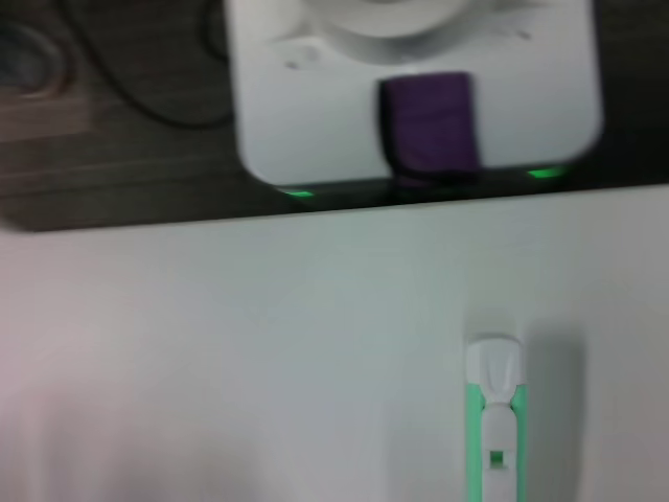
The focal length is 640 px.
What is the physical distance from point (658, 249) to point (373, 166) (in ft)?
1.863

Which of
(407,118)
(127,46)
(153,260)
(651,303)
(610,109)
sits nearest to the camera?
(651,303)

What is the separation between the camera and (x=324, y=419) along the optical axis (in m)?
0.215

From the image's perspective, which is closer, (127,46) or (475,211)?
(475,211)

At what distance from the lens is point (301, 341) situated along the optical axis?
0.217 m

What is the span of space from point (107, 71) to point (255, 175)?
541 millimetres

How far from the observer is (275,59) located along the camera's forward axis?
2.558 feet

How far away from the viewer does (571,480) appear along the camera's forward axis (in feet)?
0.657

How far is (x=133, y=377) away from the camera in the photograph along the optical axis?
0.750 feet

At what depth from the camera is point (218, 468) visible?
0.728ft

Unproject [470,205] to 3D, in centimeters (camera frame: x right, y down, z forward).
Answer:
(4.7, -1.6, 20.8)

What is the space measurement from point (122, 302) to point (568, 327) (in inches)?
5.98

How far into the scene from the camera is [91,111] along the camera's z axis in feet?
3.826

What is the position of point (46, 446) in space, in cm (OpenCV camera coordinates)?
(-10.3, 7.0, 23.5)

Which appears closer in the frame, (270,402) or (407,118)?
(270,402)

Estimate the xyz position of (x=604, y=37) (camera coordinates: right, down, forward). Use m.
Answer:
(0.437, -0.342, 1.016)

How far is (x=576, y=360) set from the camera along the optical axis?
0.659 feet

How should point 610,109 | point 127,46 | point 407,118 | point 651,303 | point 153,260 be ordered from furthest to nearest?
point 127,46
point 610,109
point 407,118
point 153,260
point 651,303

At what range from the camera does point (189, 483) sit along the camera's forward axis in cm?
22.4

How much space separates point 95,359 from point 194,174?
3.029 ft

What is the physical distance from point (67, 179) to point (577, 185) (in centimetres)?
88.7

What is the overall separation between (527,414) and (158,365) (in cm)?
12.6

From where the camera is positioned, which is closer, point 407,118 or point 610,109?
point 407,118
